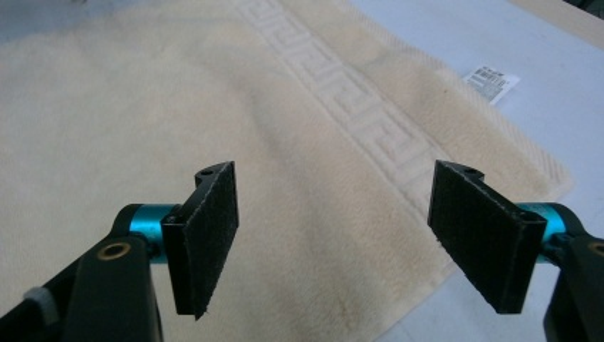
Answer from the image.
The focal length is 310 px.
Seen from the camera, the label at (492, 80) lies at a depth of 22.6 centimeters.
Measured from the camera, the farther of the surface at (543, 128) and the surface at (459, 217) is the surface at (543, 128).
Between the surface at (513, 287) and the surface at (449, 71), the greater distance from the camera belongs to the surface at (449, 71).
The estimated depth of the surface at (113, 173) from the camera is 19.6 centimeters.
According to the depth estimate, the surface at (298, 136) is 20.3 centimeters from the camera.
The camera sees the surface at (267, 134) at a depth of 20.5 centimeters.
